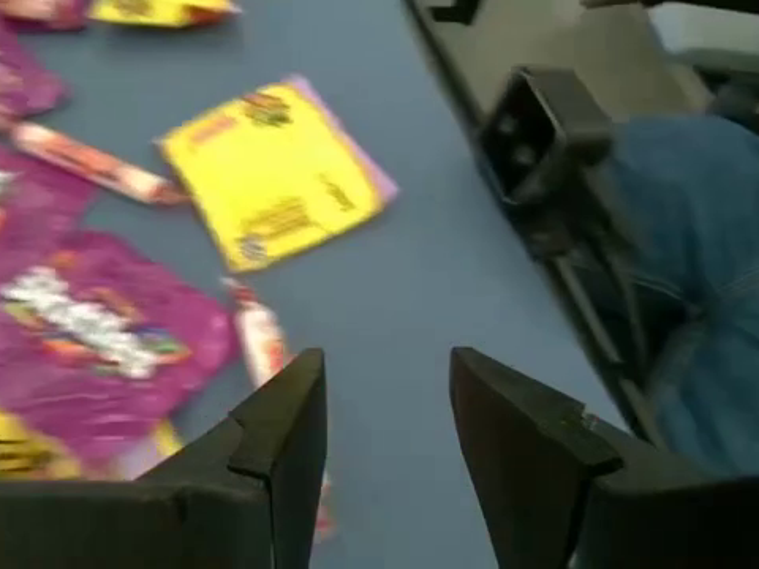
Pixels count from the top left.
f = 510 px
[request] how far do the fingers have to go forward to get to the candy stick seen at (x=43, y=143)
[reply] The gripper's remaining advance to be level with the candy stick seen at (x=43, y=143) is 118 millimeters.
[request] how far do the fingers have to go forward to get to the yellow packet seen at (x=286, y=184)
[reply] The gripper's remaining advance to be level with the yellow packet seen at (x=286, y=184) is 121 millimeters.
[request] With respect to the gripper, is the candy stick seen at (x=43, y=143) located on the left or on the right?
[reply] The lateral correction needed for the candy stick seen at (x=43, y=143) is to the left.
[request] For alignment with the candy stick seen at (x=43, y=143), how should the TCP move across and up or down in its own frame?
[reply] The alignment correction needed for the candy stick seen at (x=43, y=143) in the tool frame is 130 millimeters to the left and 41 millimeters up.
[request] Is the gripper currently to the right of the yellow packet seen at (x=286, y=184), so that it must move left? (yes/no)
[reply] Yes
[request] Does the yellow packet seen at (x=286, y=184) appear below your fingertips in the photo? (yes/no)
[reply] No.
